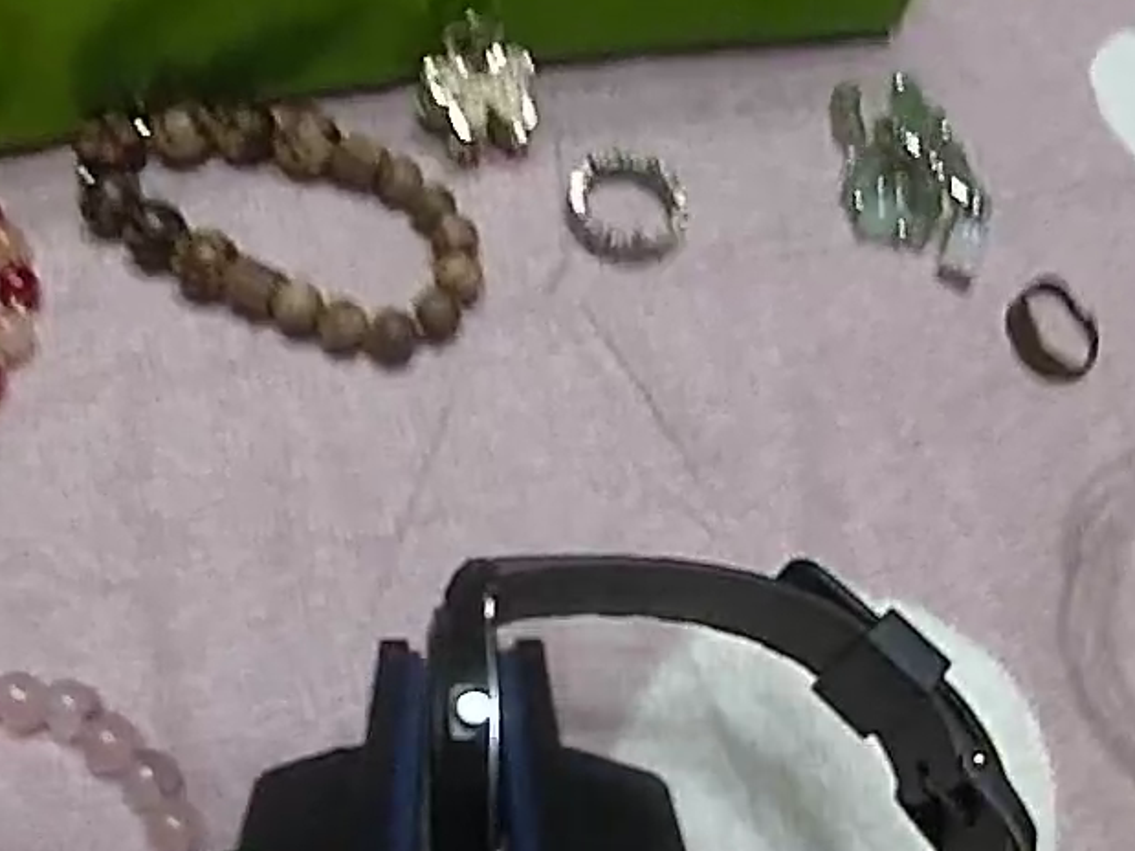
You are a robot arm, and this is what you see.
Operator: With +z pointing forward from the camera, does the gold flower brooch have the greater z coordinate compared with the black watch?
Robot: yes
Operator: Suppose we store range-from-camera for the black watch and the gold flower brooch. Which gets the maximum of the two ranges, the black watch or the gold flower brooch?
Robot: the gold flower brooch
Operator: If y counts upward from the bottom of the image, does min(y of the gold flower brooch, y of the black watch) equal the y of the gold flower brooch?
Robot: no
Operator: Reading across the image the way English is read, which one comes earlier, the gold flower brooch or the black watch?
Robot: the gold flower brooch
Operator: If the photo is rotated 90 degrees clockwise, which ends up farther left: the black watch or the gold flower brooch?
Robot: the black watch
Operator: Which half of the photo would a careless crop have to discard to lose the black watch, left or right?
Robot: right
